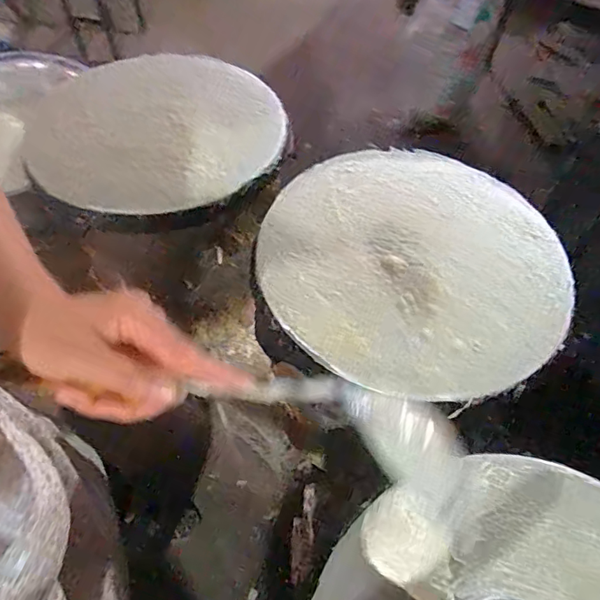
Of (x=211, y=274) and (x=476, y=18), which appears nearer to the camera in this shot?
(x=211, y=274)

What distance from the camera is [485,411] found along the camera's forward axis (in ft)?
1.667

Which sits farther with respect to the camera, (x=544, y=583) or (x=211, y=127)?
(x=211, y=127)

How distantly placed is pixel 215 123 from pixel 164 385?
22.76 inches

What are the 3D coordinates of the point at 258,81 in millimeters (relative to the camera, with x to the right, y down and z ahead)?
(-71, -374, 839)

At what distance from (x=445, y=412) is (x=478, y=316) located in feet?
0.401

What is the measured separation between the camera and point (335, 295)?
1.874 ft

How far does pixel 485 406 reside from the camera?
0.511m

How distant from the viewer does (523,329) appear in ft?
1.813

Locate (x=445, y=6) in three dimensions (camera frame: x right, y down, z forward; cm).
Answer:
(56.4, -113.9, 189.8)

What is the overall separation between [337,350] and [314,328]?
0.118ft

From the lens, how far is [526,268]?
0.599m

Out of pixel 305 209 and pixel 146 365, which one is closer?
pixel 146 365

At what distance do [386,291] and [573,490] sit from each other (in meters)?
0.270

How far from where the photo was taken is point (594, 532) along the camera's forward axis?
0.439 metres

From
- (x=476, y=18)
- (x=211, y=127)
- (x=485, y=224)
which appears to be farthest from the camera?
(x=476, y=18)

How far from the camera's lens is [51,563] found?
46.5cm

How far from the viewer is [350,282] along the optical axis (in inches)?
22.92

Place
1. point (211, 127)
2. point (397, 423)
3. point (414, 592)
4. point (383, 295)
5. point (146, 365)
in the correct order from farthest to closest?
point (211, 127) > point (383, 295) > point (397, 423) > point (414, 592) > point (146, 365)

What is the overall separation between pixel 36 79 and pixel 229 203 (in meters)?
0.738

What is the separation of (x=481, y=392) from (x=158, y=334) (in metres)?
0.359

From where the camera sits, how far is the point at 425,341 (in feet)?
1.765

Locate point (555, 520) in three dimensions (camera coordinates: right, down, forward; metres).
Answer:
(0.231, 0.199, 0.443)
